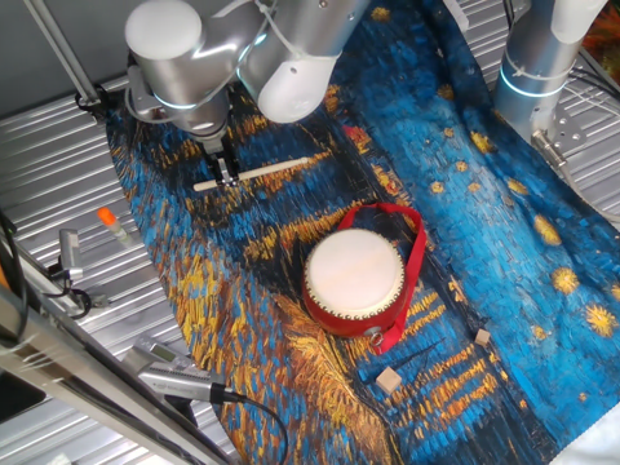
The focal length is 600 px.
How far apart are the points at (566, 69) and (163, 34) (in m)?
0.669
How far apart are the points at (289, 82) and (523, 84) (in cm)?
49.0
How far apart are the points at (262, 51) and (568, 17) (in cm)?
47.0
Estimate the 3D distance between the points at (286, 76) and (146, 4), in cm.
18.6
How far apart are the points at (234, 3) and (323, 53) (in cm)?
15.6
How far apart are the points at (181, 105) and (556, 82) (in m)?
0.636
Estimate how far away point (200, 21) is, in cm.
75.7
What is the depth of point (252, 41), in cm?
77.8
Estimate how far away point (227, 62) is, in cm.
79.3
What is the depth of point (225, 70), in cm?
80.6
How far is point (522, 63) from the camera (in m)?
1.034
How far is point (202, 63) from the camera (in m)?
0.785
